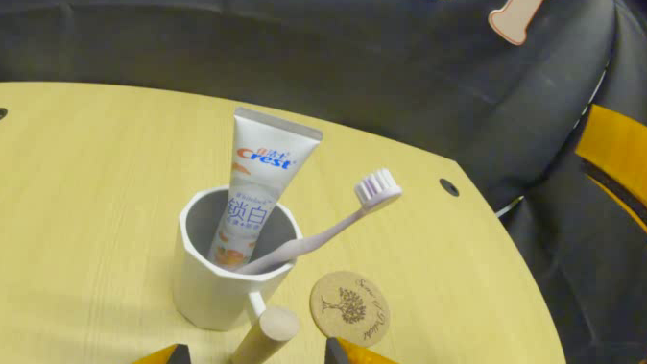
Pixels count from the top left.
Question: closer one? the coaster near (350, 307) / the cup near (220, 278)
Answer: The cup.

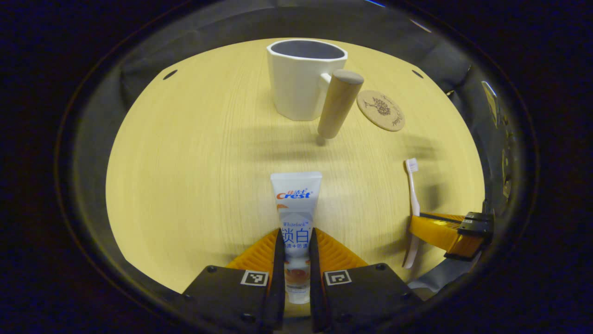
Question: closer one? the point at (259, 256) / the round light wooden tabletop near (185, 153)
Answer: The point at (259, 256).

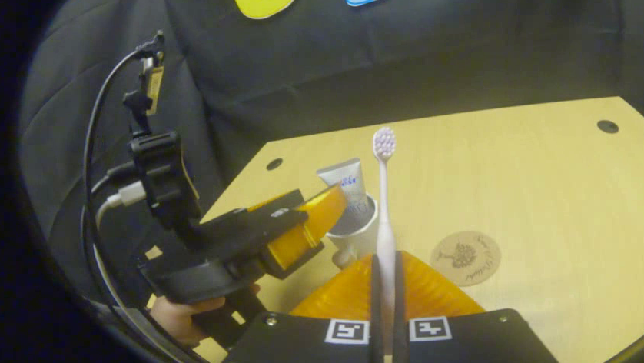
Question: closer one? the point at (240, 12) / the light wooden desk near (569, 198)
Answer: The light wooden desk near (569, 198).

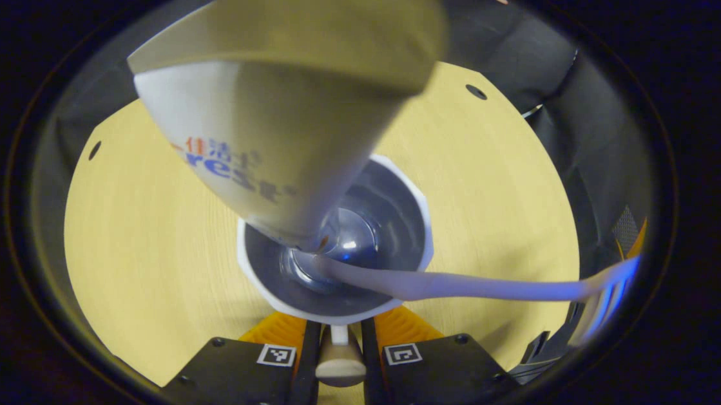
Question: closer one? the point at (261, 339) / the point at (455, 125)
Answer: The point at (261, 339).

